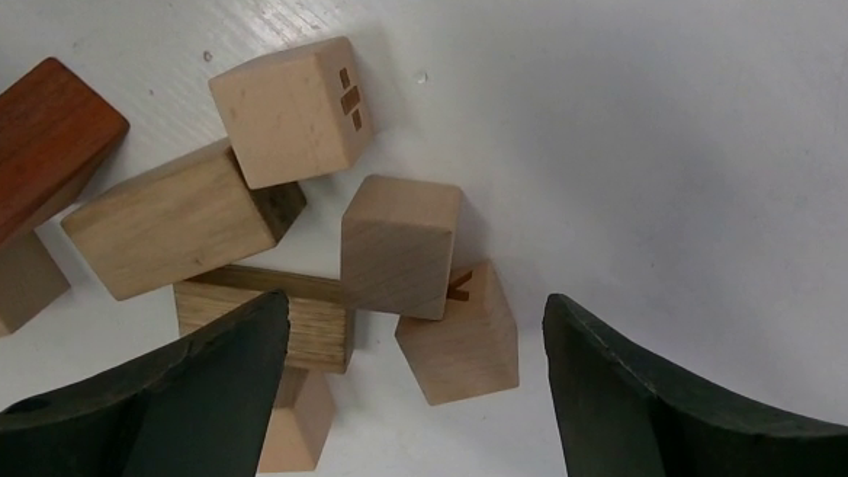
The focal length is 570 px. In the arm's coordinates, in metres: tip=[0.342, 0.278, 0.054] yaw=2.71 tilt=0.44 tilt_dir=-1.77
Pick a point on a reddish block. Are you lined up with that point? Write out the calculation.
Reddish block: pixel (23, 157)
Going straight down, the gripper lands at: (419, 281)
Error right in the image ~ -0.118 m
Error up in the image ~ 0.031 m
Image right, in the arm's axes = (cos(yaw), sin(yaw)) = (cos(2.71), sin(2.71)) = (-0.908, 0.418)
Image up, in the arm's axes = (-sin(yaw), cos(yaw)) = (-0.418, -0.908)
Move = error right * image right + error up * image up = -0.118 * (-0.908, 0.418) + 0.031 * (-0.418, -0.908) = (0.094, -0.077) m
Target = tip + move = (0.342, 0.278) + (0.094, -0.077) = (0.436, 0.201) m
Length of the move = sqrt(0.094**2 + (-0.077)**2) = 0.122 m
Lined up (within 0.02 m)? 0.122 >= 0.02, so no
